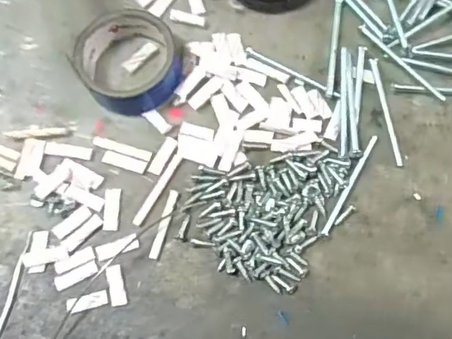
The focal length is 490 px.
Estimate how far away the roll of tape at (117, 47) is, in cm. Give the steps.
Opposite edges: (70, 60), (183, 60)
True size: about 6.0 cm
Apparent size = 183 - 70 = 113 px
Distance from the camera = focal length * true size / apparent size = 490 * 6.0 / 113 = 26.0 cm
